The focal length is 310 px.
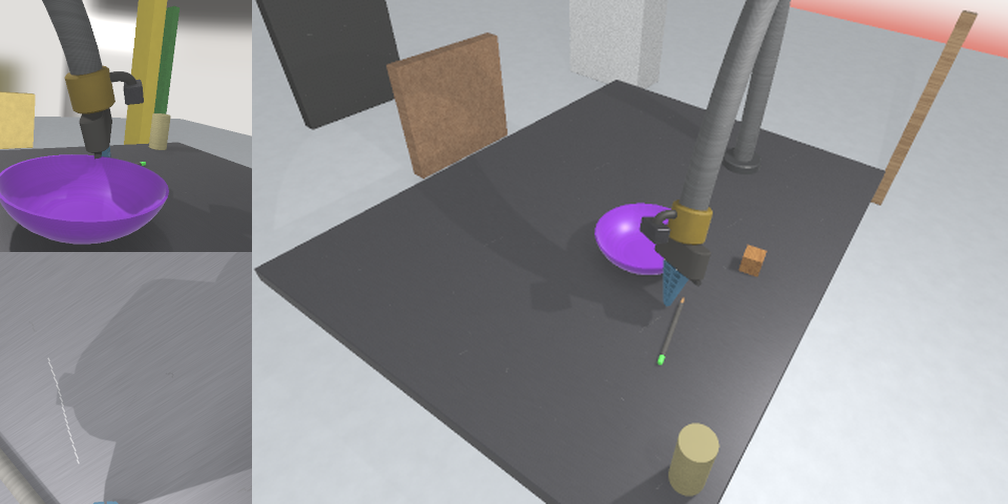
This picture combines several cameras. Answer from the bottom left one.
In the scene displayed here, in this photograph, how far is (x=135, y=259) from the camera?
14.7 centimetres

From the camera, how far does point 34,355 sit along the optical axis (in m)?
0.14

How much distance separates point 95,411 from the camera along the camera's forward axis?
5.32 inches

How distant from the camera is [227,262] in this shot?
0.14 metres

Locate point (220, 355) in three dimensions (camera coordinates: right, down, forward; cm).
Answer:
(3.9, -0.9, 13.1)

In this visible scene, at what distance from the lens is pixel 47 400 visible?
140 millimetres

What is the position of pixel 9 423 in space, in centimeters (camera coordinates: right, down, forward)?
(-5.3, 2.1, 14.1)

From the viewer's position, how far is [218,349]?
0.13m

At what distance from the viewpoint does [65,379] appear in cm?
14.0

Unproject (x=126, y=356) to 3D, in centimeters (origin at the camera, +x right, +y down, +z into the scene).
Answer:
(0.0, -0.9, 13.8)

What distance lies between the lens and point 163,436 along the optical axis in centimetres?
12.8

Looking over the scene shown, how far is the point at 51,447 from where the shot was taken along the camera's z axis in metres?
0.14
